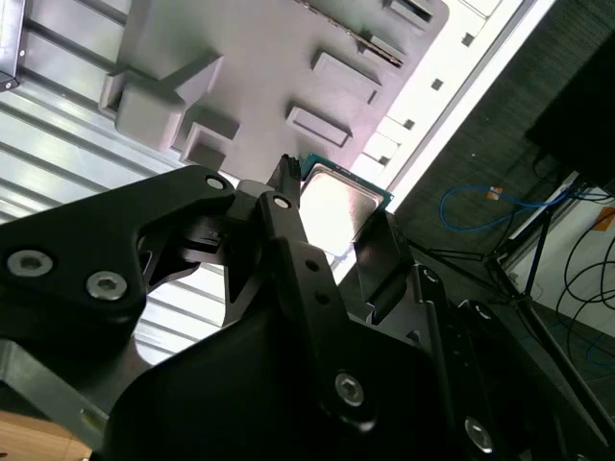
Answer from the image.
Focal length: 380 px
Which has the larger distance to the camera, the surface at (210,301) or the surface at (150,371)? -> The more distant is the surface at (210,301).
What distance is there between the surface at (540,179) and the surface at (353,438)? -> Roughly 58.9 inches in a straight line.
What's the camera depth reading for the surface at (52,147)? -> It's 13.9 inches away.
How much greater is the camera distance to the surface at (308,39) than to the surface at (353,438)? -> Close to 9.4 inches.
Can you tell how far the surface at (540,179) is from the camera? -> Approximately 51.4 inches.
In this picture, how far from the camera is the surface at (550,242)? -> The depth is 50.2 inches.
If you measured straight from the surface at (52,147) to the surface at (308,39) with a ruler, what would you get? -> Straight line: 10.1 inches.
